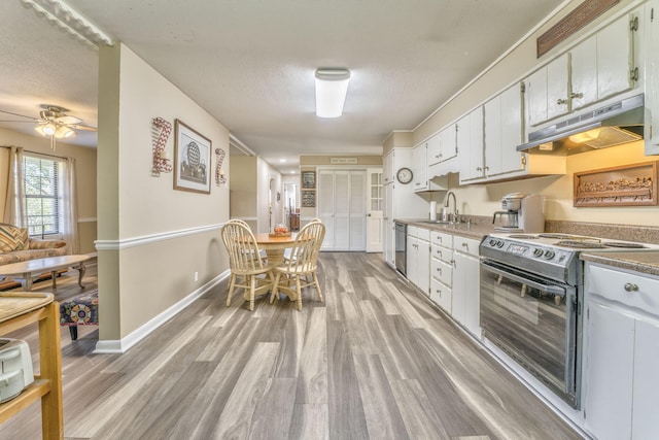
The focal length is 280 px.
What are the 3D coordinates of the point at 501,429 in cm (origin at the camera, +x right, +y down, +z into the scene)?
(87, 106, 141)

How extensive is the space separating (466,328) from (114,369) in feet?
8.99

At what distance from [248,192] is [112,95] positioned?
4.72 meters

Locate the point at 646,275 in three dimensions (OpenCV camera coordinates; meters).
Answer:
(1.21, 0.21, 1.07)

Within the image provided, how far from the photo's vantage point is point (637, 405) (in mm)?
1099

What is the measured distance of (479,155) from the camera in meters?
2.78

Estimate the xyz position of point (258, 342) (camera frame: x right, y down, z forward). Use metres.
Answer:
(-0.59, 1.02, 2.33)

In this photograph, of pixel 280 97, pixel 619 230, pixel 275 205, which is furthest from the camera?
pixel 275 205

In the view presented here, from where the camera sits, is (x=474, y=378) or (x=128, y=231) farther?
(x=128, y=231)

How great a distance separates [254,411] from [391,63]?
2877mm

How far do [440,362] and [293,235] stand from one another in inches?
91.1

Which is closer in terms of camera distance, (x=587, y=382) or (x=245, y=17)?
(x=587, y=382)

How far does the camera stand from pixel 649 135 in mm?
1340

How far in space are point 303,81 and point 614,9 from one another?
2.35 metres

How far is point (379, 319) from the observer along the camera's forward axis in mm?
2775

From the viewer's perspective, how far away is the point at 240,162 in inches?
273

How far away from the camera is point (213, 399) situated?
1645 millimetres

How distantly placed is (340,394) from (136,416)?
1117mm

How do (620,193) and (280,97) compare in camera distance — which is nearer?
(620,193)

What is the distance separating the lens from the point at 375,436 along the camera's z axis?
136 centimetres

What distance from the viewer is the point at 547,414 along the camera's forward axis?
4.98ft

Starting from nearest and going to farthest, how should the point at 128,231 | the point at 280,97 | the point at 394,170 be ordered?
1. the point at 128,231
2. the point at 280,97
3. the point at 394,170

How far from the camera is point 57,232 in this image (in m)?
5.36
